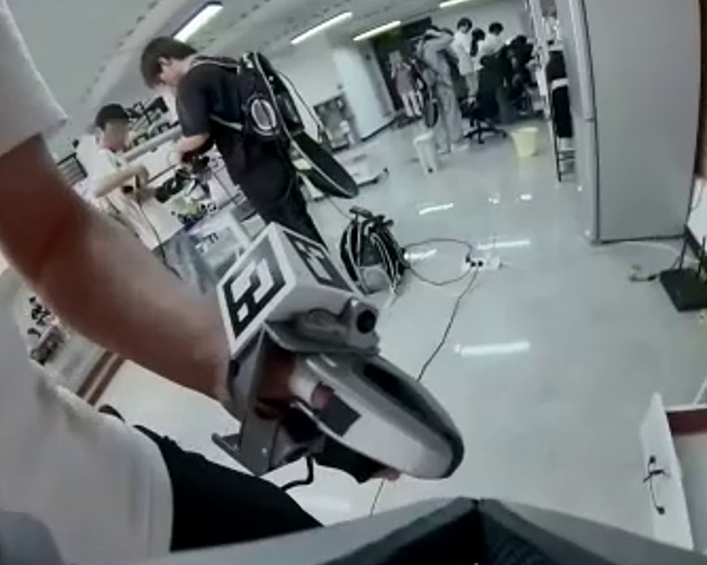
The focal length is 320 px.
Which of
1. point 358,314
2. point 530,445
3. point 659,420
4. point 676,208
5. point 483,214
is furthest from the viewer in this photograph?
point 483,214

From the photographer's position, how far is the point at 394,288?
188.0 centimetres

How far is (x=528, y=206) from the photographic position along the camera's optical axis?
205.7cm

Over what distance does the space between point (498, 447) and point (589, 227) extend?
1.315 metres

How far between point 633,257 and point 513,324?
30.71 inches

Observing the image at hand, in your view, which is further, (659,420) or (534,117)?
(534,117)

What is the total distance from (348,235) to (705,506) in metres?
1.851

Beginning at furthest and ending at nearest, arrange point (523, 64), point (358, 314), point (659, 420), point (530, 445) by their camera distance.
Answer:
point (523, 64)
point (530, 445)
point (659, 420)
point (358, 314)

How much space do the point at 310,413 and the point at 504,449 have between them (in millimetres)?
940

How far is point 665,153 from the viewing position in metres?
0.991

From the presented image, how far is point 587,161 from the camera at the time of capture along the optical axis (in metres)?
1.243

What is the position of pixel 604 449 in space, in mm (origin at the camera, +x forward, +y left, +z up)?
(658, -715, -495)

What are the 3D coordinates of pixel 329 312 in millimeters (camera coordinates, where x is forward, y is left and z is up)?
(225, 17, -20)

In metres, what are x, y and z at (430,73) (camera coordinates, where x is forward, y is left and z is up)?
(3.490, -0.717, 2.480)

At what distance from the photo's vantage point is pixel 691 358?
67.7 centimetres

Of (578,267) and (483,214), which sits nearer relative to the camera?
(578,267)

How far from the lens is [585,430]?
2.428ft

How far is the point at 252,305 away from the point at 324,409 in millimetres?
75

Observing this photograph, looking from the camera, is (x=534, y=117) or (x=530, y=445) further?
(x=534, y=117)

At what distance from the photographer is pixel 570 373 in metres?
0.924

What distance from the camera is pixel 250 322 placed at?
0.197 metres

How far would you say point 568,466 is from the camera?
68.9cm

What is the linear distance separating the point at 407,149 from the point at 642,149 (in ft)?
14.175
